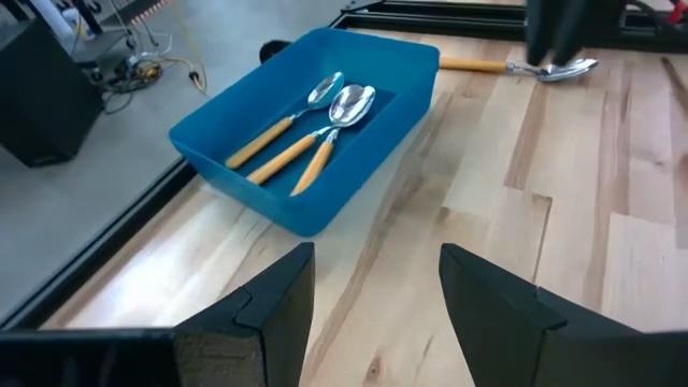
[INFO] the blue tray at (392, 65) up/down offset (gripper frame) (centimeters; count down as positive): -6.2
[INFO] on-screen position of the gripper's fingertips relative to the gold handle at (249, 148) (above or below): below
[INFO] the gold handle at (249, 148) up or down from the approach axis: down
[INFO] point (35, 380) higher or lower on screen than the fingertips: lower
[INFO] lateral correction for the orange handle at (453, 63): right
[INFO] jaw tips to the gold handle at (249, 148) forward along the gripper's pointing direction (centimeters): 30.3
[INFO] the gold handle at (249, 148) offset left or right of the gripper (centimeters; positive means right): -12.4
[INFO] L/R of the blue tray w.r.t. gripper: right
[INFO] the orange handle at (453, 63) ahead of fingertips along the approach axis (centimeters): 40.1
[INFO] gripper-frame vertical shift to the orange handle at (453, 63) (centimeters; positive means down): -6.4
